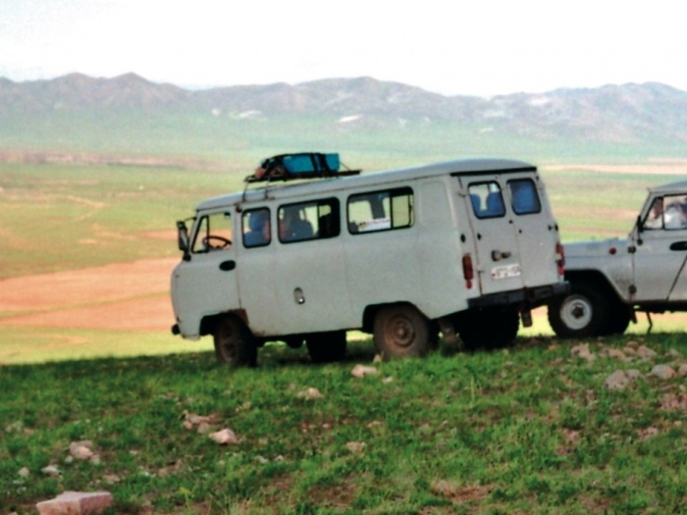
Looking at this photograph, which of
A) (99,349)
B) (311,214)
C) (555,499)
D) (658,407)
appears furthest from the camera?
(99,349)

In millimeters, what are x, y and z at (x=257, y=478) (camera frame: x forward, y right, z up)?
(13645, -793, -2040)

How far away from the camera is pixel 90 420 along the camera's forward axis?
17749 millimetres

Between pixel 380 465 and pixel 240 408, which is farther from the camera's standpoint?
pixel 240 408

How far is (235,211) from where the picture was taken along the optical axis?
22425 millimetres

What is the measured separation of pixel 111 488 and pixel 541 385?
5.85 m

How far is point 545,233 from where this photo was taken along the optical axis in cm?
2135

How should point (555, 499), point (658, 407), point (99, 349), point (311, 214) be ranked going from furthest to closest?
point (99, 349), point (311, 214), point (658, 407), point (555, 499)

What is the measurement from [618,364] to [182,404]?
5.46 metres

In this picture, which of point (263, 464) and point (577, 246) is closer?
point (263, 464)

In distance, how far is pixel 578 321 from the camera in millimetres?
24083

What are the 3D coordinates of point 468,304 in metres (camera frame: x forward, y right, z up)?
(20.04, 1.69, -0.64)

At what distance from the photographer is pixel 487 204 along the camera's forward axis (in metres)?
20.6

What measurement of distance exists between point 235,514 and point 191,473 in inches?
101

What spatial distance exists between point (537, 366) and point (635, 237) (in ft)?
18.0

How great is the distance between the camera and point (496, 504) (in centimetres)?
1202

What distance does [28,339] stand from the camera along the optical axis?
191ft

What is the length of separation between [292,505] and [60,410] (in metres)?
7.33

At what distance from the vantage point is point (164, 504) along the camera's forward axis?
503 inches

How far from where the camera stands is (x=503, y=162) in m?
21.4

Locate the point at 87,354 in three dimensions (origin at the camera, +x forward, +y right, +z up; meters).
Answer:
(42.12, -7.32, -2.78)

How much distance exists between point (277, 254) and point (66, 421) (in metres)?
4.93

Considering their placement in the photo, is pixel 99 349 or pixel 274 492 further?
pixel 99 349
